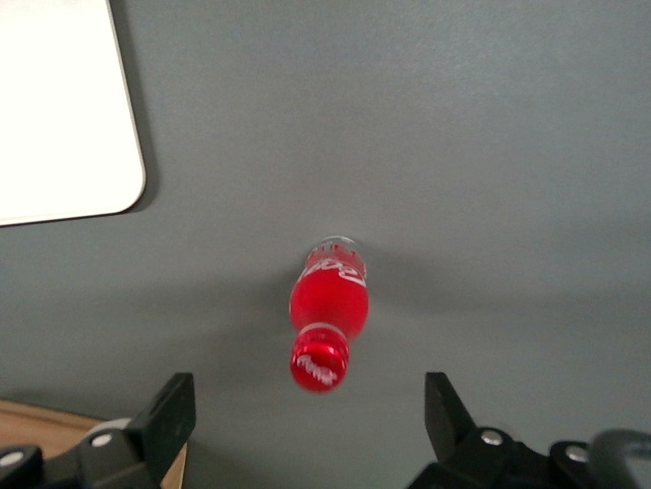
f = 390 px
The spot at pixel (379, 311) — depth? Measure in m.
0.36

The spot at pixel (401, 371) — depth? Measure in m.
0.37

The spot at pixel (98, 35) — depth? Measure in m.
0.31

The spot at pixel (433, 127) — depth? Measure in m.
0.32

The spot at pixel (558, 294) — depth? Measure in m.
0.35

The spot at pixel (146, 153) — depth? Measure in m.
0.33

